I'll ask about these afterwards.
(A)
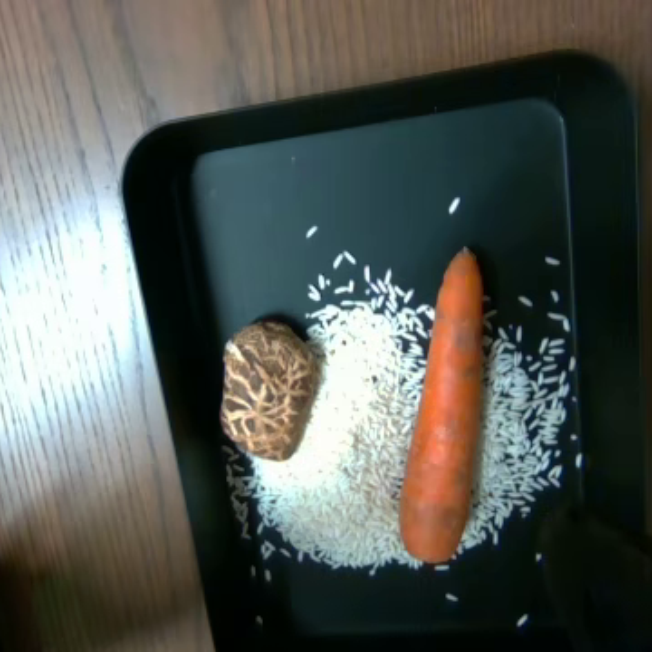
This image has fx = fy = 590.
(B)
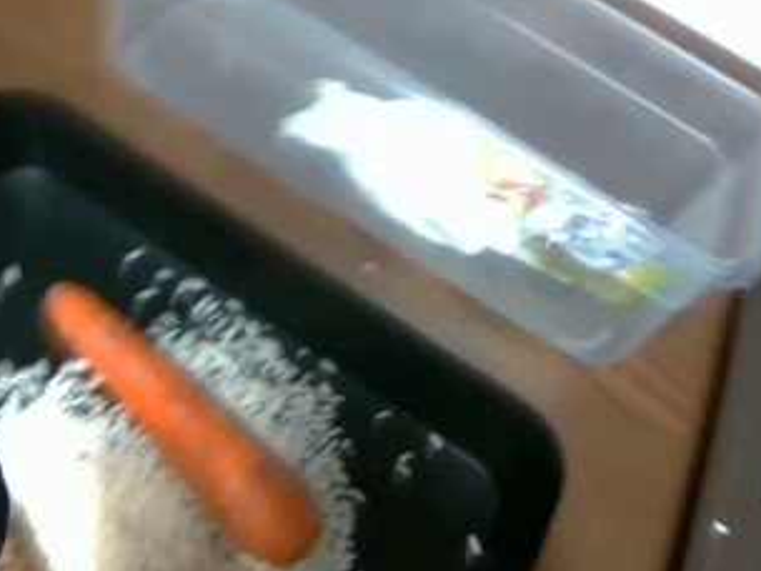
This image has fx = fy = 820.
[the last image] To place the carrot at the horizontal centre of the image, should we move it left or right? right
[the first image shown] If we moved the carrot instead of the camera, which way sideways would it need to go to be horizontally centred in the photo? left
